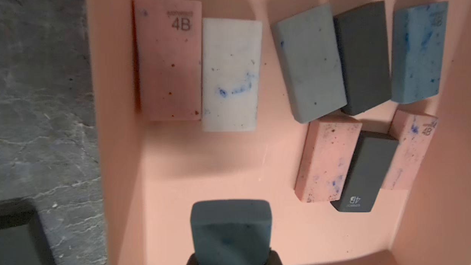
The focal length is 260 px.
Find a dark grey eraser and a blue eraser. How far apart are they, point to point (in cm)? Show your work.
Dark grey eraser: at (360, 25), depth ≈ 10.9 cm
Blue eraser: at (419, 25), depth ≈ 11.9 cm
Offset across the image ≈ 3.2 cm
Depth offset = 11.9 - 10.9 = 1.0 cm
Distance = √(offset across the image² + depth offset²) = √(3.2² + 1.0²) = 3.4 cm
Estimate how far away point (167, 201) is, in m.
0.126
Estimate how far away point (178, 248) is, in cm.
13.7
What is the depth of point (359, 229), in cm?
16.6
